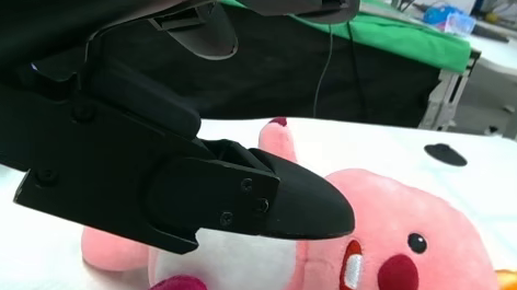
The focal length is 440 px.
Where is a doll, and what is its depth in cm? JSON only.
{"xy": [401, 276], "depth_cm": 20.0}
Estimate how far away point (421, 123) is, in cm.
100.9
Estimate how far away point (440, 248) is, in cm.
21.4
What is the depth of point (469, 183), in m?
0.527
